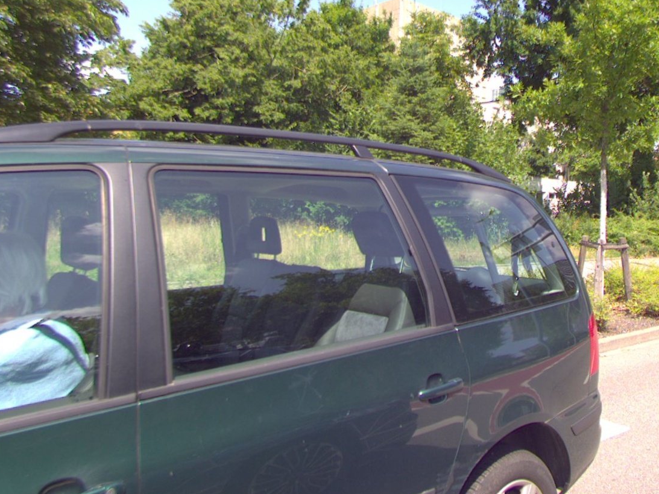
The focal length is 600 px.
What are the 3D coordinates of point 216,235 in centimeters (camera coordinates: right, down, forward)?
(-30, -3, 169)

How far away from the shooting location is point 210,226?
1790 millimetres

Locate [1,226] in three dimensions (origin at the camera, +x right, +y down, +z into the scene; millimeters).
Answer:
(-821, -52, 1622)

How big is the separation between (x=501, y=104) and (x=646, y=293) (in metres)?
3.41

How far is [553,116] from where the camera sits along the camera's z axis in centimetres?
853

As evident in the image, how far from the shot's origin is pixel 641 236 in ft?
63.5

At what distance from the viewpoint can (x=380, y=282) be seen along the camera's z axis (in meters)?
3.69

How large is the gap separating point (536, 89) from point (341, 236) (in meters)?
7.27

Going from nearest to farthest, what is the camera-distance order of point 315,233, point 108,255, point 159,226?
point 159,226, point 315,233, point 108,255

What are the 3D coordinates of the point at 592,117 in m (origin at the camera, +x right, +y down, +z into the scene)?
(3.87, -1.83, 8.35)

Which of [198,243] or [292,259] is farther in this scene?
[292,259]

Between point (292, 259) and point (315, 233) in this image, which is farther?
point (292, 259)

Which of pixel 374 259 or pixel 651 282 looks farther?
pixel 651 282

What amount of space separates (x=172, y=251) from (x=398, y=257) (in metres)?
2.21

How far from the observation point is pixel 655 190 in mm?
23548

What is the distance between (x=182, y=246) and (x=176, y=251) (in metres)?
0.02

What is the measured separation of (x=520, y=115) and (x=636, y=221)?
14.0 meters

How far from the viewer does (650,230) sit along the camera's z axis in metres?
20.1

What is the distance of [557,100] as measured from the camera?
836 cm

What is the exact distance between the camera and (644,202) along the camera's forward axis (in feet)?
71.0

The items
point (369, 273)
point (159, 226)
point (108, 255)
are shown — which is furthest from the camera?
point (369, 273)

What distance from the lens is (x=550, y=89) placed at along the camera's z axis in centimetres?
837

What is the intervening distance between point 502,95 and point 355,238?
24.5ft
